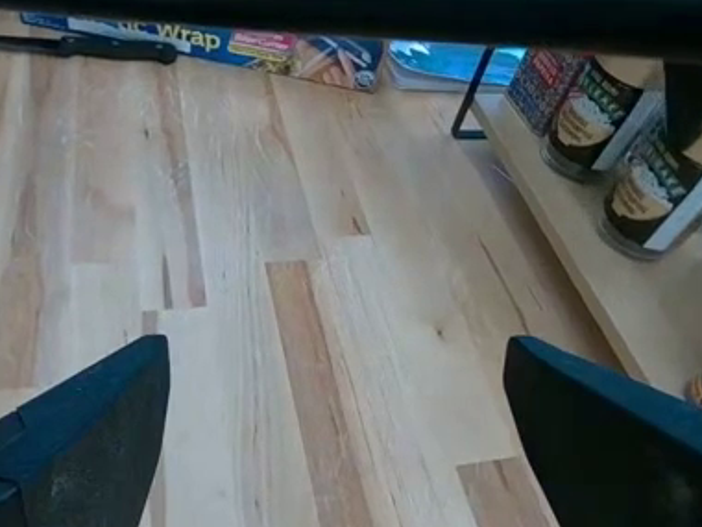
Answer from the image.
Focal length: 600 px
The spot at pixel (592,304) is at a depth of 0.419 meters.
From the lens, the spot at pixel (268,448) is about 0.339 meters away.
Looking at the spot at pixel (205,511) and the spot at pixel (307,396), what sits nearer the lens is the spot at pixel (205,511).
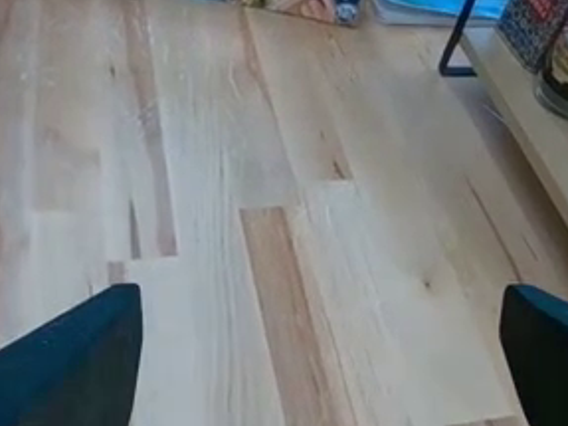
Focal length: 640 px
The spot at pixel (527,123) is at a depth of 0.465 meters.
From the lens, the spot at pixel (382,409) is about 0.357 meters away.
